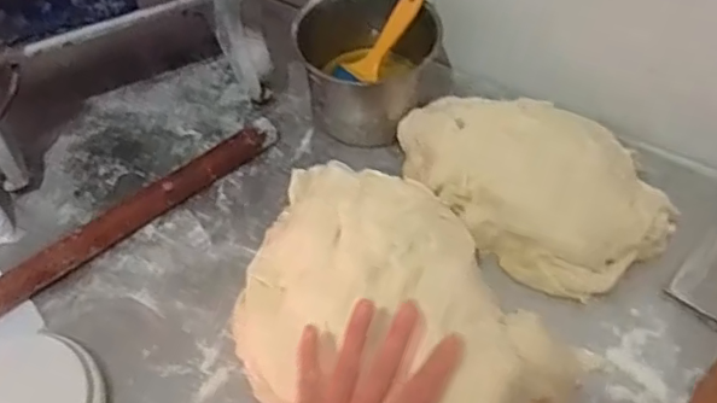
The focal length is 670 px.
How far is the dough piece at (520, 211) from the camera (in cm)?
68.1
